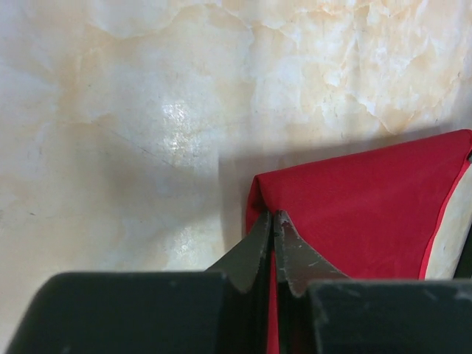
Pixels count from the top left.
Question: How far is the red cloth near (363, 200) laterally from where the fingertips are? Roughly is fine. Reply in plain English.
Answer: The lateral shift required before the jaws line up with the red cloth near (363, 200) is 6 centimeters right.

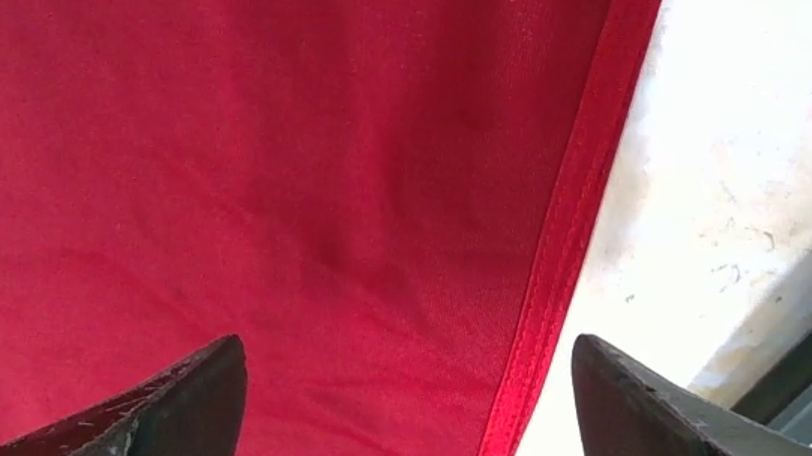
Question: How far is the red cloth near (188, 116) laterally from where the fingertips are? Roughly is fine. Reply in plain English.
Answer: The lateral shift required before the jaws line up with the red cloth near (188, 116) is 5 centimeters left.

